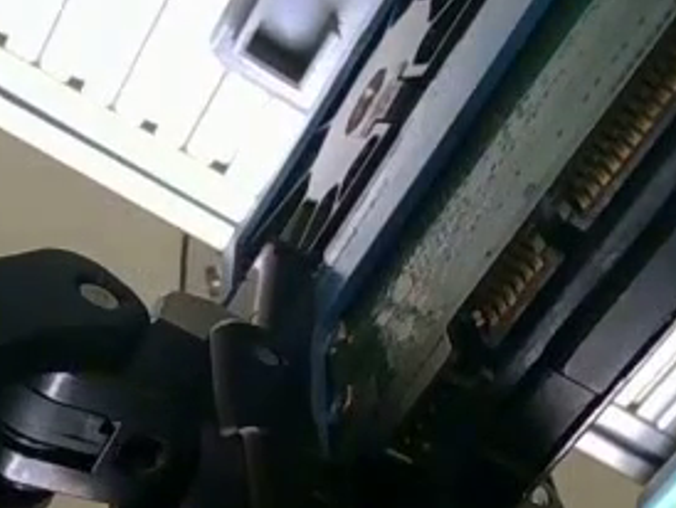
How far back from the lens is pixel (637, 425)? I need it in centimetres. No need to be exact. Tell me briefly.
57 centimeters, roughly.
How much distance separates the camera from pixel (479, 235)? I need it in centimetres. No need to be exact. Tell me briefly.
It's 12 centimeters away.
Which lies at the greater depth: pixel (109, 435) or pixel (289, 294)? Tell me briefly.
My answer is pixel (289, 294).
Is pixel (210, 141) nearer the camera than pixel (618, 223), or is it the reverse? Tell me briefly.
Pretty sure it's pixel (618, 223).
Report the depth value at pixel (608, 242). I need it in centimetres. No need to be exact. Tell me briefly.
Approximately 11 centimeters.
